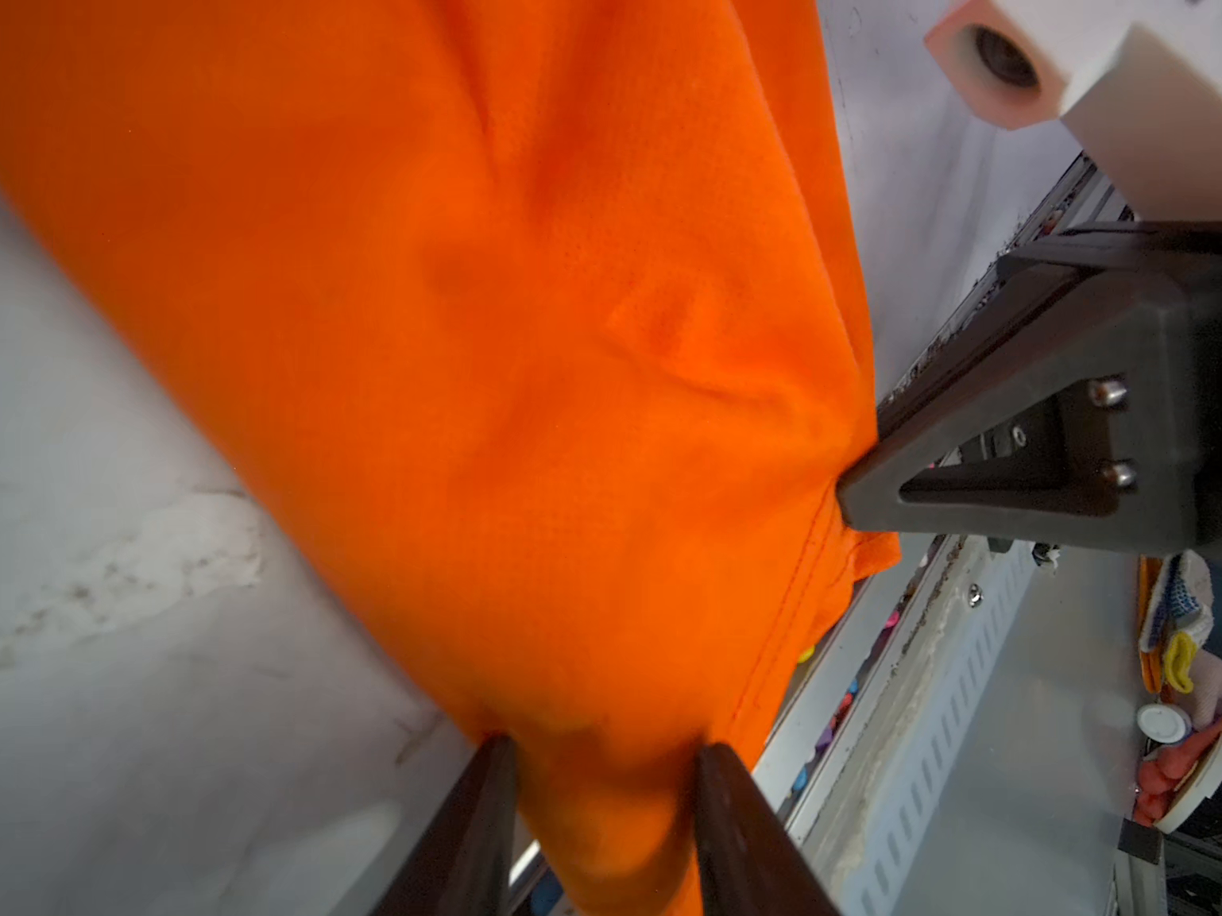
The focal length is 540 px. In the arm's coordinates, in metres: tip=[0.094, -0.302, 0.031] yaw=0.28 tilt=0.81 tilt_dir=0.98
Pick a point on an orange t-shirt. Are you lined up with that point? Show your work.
Orange t-shirt: pixel (463, 243)
Going straight down, the gripper lands at: (615, 771)
Offset right in the image ≈ -0.030 m
Offset up in the image ≈ 0.078 m
Image right, in the arm's axes = (cos(yaw), sin(yaw)) = (cos(0.28), sin(0.28)) = (0.961, 0.276)
Image up, in the arm's axes = (-sin(yaw), cos(yaw)) = (-0.276, 0.961)
Move = offset right × image right + offset up × image up = -0.030 × (0.961, 0.276) + 0.078 × (-0.276, 0.961) = (-0.050, 0.067) m
Goal = tip + move = (0.094, -0.302) + (-0.050, 0.067) = (0.044, -0.235) m
Length of the move = √((-0.050)² + 0.067²) = 0.084 m
Lined up (within 0.02 m)? 0.084 ≥ 0.02, so no
